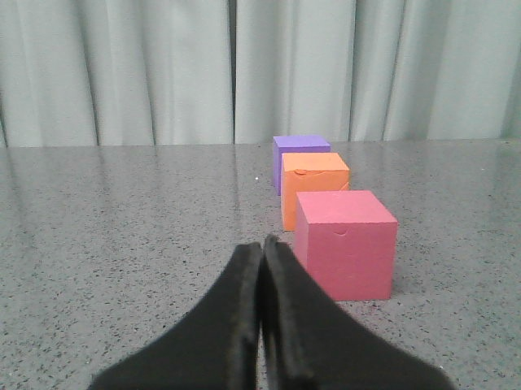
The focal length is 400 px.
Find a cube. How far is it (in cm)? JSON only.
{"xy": [344, 244], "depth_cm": 26.4}
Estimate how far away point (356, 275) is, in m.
0.272
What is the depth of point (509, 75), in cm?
72.0
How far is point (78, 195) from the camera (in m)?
0.482
